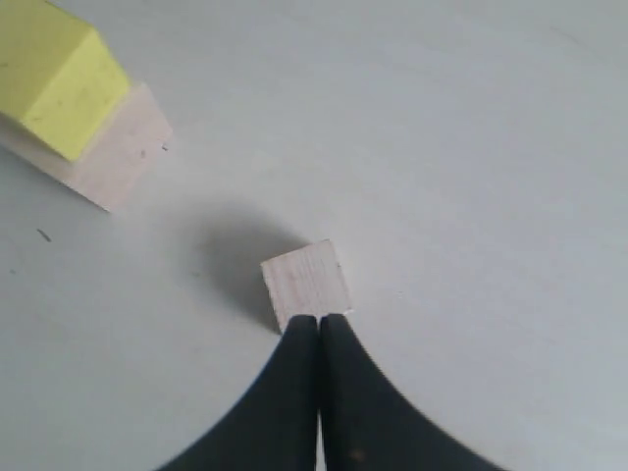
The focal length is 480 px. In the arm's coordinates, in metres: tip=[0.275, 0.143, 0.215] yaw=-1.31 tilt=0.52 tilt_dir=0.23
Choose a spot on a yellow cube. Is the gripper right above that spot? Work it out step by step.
Yellow cube: pixel (64, 82)
Going straight down, the gripper lands at: (301, 315)
Gap right in the picture ≈ -0.126 m
Gap up in the picture ≈ 0.118 m
Picture right, in the arm's axes = (cos(yaw), sin(yaw)) = (cos(-1.31), sin(-1.31)) = (0.258, -0.966)
Picture up, in the arm's axes = (-sin(yaw), cos(yaw)) = (0.966, 0.258)
Move = gap right * picture right + gap up * picture up = -0.126 * (0.258, -0.966) + 0.118 * (0.966, 0.258) = (0.081, 0.152) m
Target = tip + move = (0.275, 0.143) + (0.081, 0.152) = (0.356, 0.295) m
Distance to move = sqrt(0.081^2 + 0.152^2) = 0.172 m
Lined up (within 0.02 m)? 0.172 >= 0.02, so no
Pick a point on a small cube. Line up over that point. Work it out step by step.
Small cube: pixel (304, 279)
Going straight down, the gripper lands at: (301, 315)
Gap right in the picture ≈ 0.001 m
Gap up in the picture ≈ 0.024 m
Picture right, in the arm's axes = (cos(yaw), sin(yaw)) = (cos(-1.31), sin(-1.31)) = (0.258, -0.966)
Picture up, in the arm's axes = (-sin(yaw), cos(yaw)) = (0.966, 0.258)
Move = gap right * picture right + gap up * picture up = 0.001 * (0.258, -0.966) + 0.024 * (0.966, 0.258) = (0.023, 0.005) m
Target = tip + move = (0.275, 0.143) + (0.023, 0.005) = (0.298, 0.148) m
Distance to move = sqrt(0.023^2 + 0.005^2) = 0.024 m
Lined up before moving (within 0.02 m)? 0.024 >= 0.02, so no
